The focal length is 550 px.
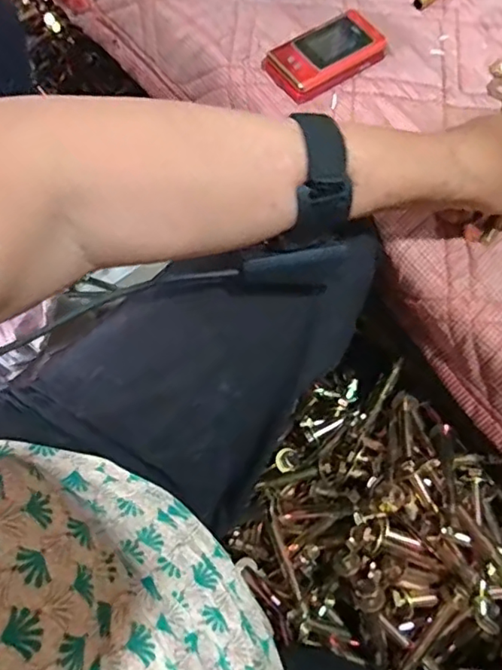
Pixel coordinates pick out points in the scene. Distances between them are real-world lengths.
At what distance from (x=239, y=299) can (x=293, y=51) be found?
25.9 cm

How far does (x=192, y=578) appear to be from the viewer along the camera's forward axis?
345mm

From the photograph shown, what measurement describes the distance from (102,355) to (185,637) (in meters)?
0.196

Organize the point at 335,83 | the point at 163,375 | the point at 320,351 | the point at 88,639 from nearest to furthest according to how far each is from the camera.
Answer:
the point at 88,639, the point at 163,375, the point at 320,351, the point at 335,83

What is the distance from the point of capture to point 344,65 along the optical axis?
1.632ft

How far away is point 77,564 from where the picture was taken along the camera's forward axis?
255 mm

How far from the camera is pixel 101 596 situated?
0.893ft

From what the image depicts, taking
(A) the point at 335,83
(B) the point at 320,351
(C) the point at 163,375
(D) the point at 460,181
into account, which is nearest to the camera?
(D) the point at 460,181

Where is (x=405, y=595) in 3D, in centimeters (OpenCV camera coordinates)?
(13.0, 21.8, 46.0)

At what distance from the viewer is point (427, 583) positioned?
0.478 meters

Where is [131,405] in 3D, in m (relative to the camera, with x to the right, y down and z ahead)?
(-0.086, 0.051, 0.395)

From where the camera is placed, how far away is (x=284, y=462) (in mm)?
563

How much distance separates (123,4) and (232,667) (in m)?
0.606

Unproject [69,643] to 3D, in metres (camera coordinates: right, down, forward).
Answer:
(-0.076, 0.129, 0.231)

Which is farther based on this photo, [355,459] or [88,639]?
[355,459]

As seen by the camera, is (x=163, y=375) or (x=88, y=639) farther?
(x=163, y=375)

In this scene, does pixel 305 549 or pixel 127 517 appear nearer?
pixel 127 517

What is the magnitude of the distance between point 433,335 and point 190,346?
20.4 cm

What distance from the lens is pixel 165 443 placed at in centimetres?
40.9

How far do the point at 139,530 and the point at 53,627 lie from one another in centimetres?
12.9

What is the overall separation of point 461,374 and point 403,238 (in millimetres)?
121

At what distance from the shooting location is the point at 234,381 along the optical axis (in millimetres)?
407

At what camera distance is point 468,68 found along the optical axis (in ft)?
1.705
